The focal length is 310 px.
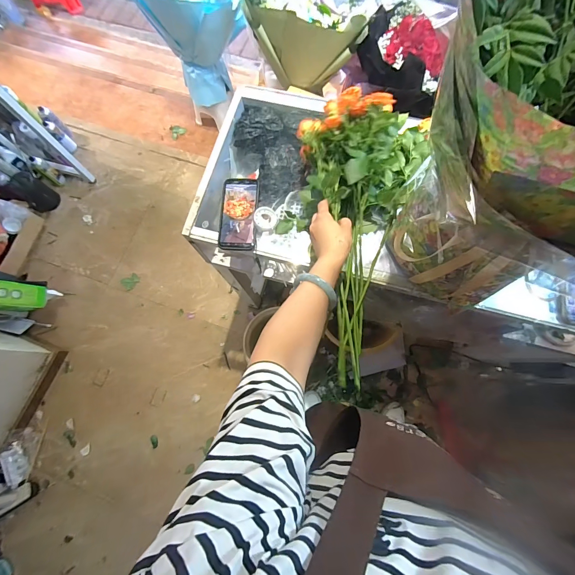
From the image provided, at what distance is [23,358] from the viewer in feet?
3.805

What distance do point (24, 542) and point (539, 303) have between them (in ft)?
6.471

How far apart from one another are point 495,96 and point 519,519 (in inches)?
56.46

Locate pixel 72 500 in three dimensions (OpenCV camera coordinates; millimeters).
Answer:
(-833, 828, 1187)

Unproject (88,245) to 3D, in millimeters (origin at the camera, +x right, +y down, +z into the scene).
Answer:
(-961, -201, 1478)

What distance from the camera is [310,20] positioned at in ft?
3.550

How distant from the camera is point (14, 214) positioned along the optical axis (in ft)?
4.422

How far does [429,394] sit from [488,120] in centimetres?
129.6

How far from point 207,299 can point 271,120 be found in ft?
2.824

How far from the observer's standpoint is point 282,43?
47.58 inches

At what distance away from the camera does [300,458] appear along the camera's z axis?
241mm

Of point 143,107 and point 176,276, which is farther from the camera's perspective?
point 143,107

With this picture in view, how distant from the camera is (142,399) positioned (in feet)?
4.174

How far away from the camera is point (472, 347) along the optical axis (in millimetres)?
1234

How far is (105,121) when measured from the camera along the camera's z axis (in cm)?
181.5

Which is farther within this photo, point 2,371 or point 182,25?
point 182,25

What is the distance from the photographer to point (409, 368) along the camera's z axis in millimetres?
1281

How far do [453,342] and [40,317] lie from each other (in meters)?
1.752

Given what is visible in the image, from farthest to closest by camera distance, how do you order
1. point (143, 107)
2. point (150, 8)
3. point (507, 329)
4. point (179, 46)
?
point (143, 107) > point (179, 46) > point (150, 8) > point (507, 329)

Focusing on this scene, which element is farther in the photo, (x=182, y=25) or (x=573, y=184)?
(x=182, y=25)

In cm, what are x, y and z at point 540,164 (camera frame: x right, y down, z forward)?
(15.8, -7.7, 19.1)

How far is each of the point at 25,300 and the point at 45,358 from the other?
249mm

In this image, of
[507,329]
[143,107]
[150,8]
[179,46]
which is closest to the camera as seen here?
[507,329]
